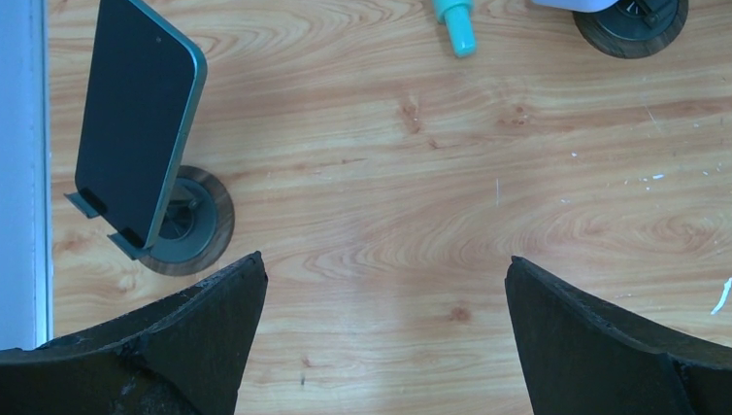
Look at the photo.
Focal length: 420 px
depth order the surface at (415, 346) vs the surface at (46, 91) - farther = The surface at (46, 91)
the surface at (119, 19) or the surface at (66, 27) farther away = The surface at (66, 27)
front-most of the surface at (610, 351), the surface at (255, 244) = The surface at (610, 351)
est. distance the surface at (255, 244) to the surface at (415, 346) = 16 centimetres
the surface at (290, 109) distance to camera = 37 centimetres
